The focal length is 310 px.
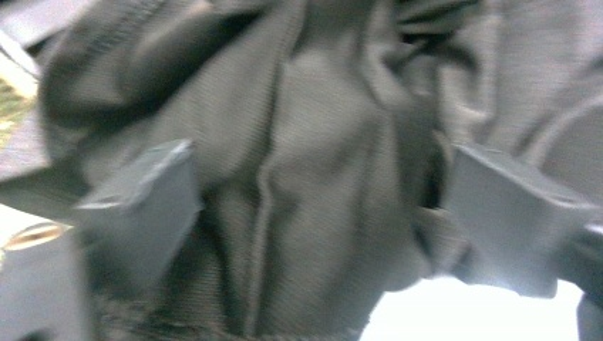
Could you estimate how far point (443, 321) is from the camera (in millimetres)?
178

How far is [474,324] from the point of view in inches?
6.94

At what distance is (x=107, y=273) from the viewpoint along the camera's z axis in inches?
2.63

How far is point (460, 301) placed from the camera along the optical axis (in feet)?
0.600

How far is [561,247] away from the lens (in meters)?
0.065
